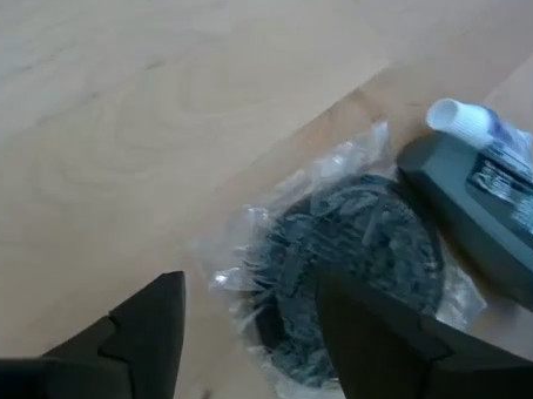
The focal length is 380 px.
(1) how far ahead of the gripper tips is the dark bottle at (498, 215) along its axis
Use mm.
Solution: 48 millimeters.
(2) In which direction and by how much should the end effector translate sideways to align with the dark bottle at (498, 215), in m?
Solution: Right 0.107 meters.
